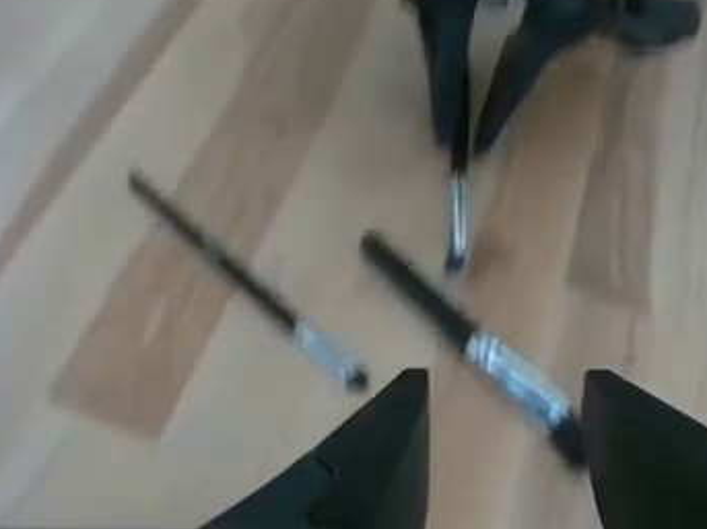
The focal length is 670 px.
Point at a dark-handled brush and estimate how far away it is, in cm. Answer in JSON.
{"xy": [314, 344], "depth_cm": 26.9}
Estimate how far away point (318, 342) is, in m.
0.269
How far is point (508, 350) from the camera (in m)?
0.276
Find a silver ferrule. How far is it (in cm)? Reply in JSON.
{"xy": [493, 357], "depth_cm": 26.9}
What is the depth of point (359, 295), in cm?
28.2
